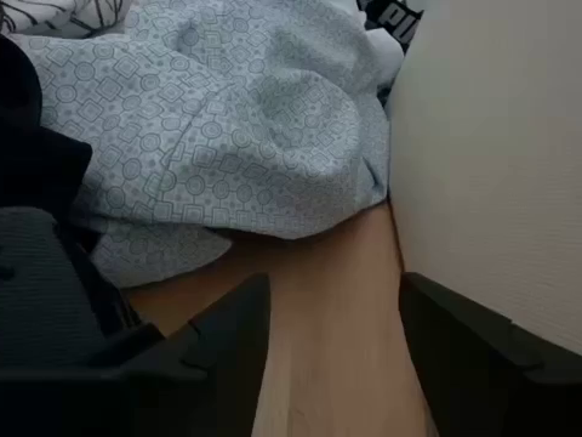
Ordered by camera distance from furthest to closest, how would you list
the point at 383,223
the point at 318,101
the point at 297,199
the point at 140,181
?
the point at 383,223 → the point at 318,101 → the point at 297,199 → the point at 140,181

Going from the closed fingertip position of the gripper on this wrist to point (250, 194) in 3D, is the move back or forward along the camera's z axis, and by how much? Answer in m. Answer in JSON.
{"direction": "forward", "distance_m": 0.047}

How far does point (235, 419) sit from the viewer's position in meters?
0.071

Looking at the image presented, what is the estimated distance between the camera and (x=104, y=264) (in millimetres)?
152

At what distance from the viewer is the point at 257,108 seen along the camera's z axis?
17.2cm

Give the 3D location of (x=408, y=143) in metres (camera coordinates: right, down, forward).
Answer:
(0.076, -0.049, 0.255)

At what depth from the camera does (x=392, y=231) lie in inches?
9.85

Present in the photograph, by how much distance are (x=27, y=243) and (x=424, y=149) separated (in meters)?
0.204

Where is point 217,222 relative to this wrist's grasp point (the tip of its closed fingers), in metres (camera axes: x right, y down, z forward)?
(-0.040, -0.018, 0.042)

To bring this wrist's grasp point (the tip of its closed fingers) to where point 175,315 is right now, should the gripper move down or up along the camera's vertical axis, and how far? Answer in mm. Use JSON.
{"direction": "down", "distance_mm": 24}

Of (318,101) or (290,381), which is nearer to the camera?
(290,381)

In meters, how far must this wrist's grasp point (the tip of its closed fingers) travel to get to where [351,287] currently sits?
0.107

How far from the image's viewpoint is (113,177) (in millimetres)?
136

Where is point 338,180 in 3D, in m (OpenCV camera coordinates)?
(0.021, -0.017, 0.176)

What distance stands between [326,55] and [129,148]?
132 millimetres

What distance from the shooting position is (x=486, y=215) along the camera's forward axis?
0.162 m

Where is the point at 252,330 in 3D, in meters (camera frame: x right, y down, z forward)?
(-0.008, 0.023, 0.082)

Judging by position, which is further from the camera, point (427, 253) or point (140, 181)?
point (427, 253)

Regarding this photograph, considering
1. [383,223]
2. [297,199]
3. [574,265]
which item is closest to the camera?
[574,265]

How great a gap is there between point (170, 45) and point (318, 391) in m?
0.158

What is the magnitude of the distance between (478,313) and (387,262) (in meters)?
0.155

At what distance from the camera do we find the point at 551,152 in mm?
134

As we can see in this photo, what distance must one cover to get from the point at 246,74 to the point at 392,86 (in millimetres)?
173

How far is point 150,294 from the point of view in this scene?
0.182m

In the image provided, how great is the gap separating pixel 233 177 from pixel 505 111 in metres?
0.117

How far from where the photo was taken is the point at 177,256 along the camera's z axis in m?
0.172

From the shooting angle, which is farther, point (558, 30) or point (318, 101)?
point (318, 101)
